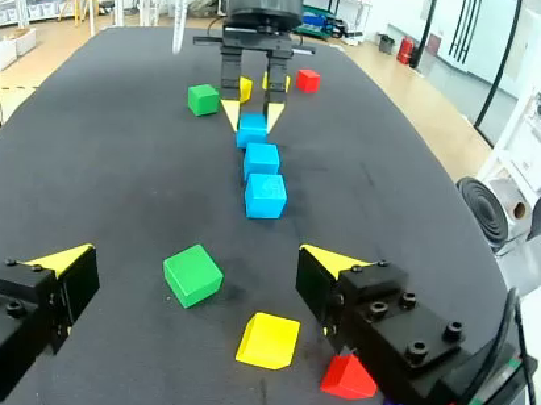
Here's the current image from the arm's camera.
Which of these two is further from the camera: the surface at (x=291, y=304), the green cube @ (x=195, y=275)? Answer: The surface at (x=291, y=304)
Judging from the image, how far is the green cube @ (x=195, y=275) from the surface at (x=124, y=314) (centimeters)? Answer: About 6.2cm
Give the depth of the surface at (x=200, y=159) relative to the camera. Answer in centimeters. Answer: About 28.9cm
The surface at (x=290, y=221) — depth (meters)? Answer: About 0.265m
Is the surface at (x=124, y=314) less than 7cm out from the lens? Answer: No
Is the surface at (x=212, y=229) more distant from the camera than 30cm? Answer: No
